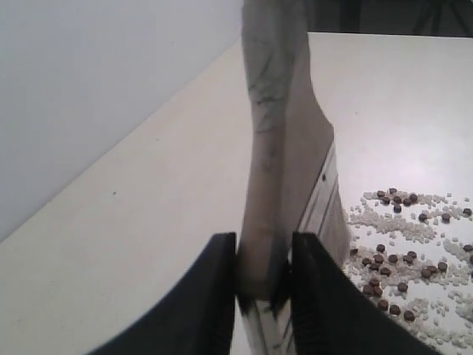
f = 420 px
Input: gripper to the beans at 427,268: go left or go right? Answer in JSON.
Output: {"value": "right"}
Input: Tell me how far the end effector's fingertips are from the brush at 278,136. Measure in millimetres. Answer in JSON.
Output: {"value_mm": 36}
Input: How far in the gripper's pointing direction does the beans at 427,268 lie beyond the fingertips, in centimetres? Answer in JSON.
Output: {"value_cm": 18.9}
